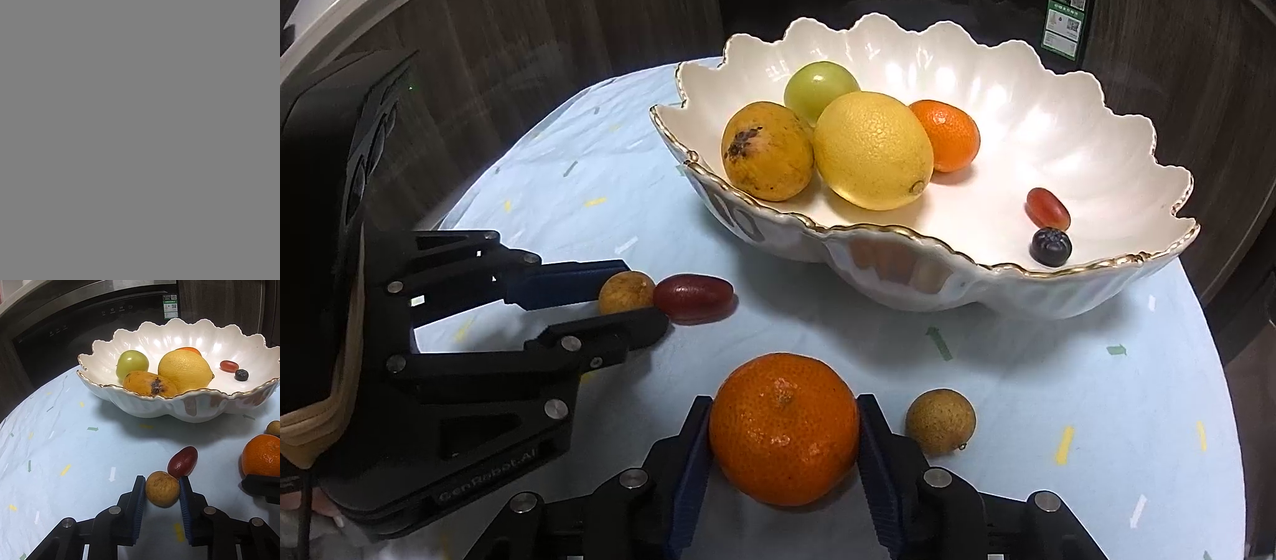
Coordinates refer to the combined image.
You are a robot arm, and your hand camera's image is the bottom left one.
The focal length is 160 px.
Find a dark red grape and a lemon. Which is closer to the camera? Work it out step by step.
Dark red grape: pixel (182, 461), depth ≈ 12.5 cm
Lemon: pixel (184, 369), depth ≈ 15.1 cm
Comparison: 12.5 < 15.1
Answer: dark red grape
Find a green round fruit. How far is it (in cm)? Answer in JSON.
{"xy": [132, 364], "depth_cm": 18.7}
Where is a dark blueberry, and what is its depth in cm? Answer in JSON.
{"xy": [241, 375], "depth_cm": 19.6}
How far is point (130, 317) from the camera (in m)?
0.37
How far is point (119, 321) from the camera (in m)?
0.38
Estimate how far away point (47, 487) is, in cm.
12.9
